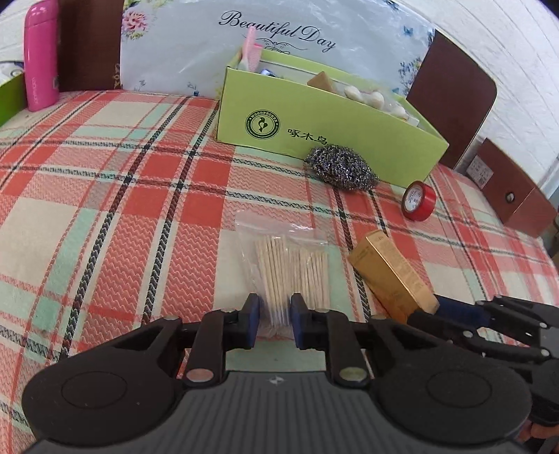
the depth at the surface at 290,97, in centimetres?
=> 23.2 centimetres.
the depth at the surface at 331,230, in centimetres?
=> 23.3 centimetres.
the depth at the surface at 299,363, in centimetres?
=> 15.0 centimetres.
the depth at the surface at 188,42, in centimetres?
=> 29.2 centimetres.
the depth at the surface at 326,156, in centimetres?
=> 25.6 centimetres.
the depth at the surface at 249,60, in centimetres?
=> 26.3 centimetres.
